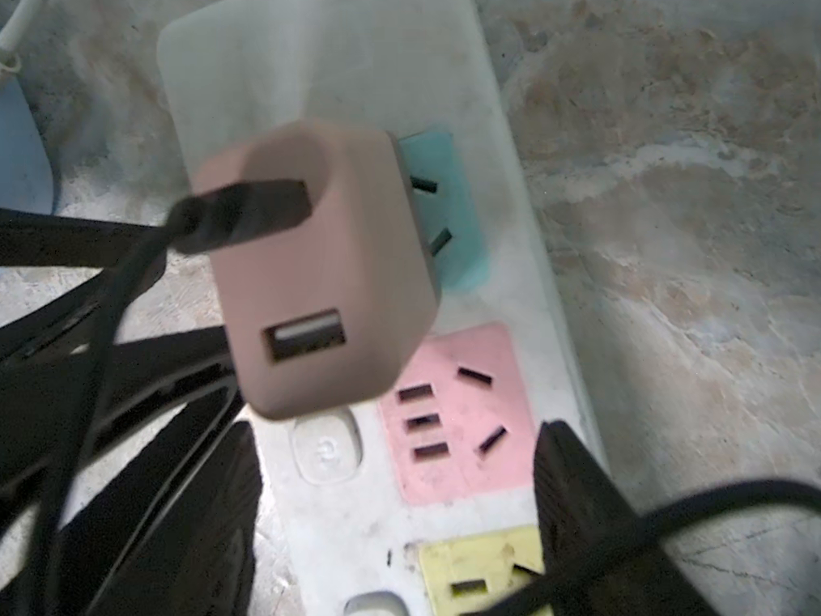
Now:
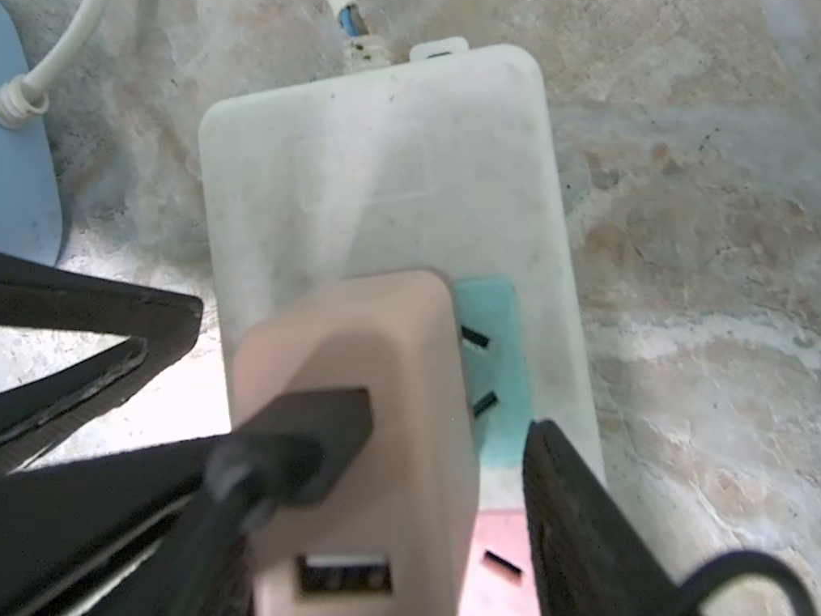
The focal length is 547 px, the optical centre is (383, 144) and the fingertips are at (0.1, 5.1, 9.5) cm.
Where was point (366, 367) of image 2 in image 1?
[299, 163]
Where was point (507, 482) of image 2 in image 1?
[468, 304]
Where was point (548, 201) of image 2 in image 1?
[472, 51]
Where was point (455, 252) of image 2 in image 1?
[396, 114]
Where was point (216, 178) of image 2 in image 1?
[178, 89]
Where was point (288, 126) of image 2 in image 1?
[235, 30]
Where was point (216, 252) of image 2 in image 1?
[189, 161]
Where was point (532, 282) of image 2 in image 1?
[467, 126]
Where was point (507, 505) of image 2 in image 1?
[471, 324]
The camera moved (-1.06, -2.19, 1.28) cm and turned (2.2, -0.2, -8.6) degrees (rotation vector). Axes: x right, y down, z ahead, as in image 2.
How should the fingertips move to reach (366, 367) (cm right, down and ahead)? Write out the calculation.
Match in image 1: (299, 163)
Lens distortion: small
Without the rotation = (299, 163) rotated by (-2.2, 0.2, 8.6) degrees = (297, 171)
Parallax in y = 171 − 367 = -196 px
Pixels from centre = 171 − 144 = 27 px
Depth = (focal length × move down − pixels from centre × move ahead) / parallax = (547 × (-2.19) − 27 × 1.28) / (-196) = (-1197.93 − 34.56) / (-196) = -1232.49 / (-196) = 6.3 cm
Right of the camera ≈ -0.2 cm
Down from the camera ≈ 2.4 cm
From the fingertips = (right, down, depth) − fingertips = (-0.2, 2.4, 6.3) − (0.1, 5.1, 9.5) = (-0.3, -2.7, -3.2) cm
Between the fingers? no
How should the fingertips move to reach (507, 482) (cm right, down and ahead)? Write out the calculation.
Match in image 1: (468, 304)
Lens distortion: small
Without the rotation = (468, 304) rotated by (-2.2, 0.2, 8.6) degrees = (444, 338)
Parallax in y = 338 − 482 = -144 px
Pixels from centre = 338 − 144 = 194 px
Depth = (focal length × move down − pixels from centre × move ahead) / parallax = (547 × (-2.19) − 194 × 1.28) / (-144) = (-1197.93 − 248.32) / (-144) = -1446.25 / (-144) = 10.0 cm
Right of the camera ≈ 2.3 cm
Down from the camera ≈ 5.7 cm
From the fingertips = (right, down, depth) − fingertips = (2.3, 5.7, 10.0) − (0.1, 5.1, 9.5) = (2.2, 0.6, 0.5) cm
Between the fingers? maybe
